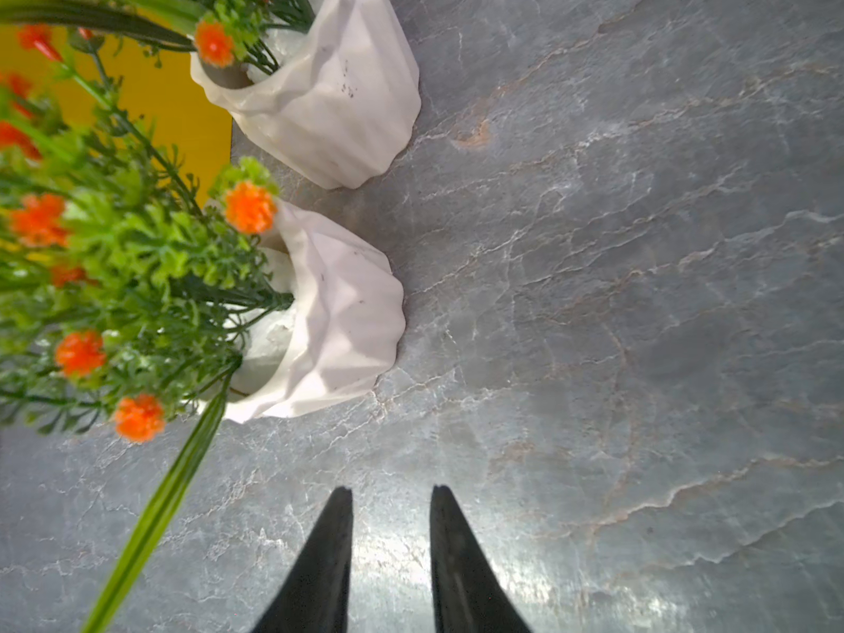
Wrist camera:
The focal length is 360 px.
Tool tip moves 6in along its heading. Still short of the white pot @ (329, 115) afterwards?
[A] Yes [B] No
[B] No

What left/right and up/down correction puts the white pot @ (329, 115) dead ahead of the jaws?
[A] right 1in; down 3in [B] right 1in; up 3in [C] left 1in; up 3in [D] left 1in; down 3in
[C] left 1in; up 3in

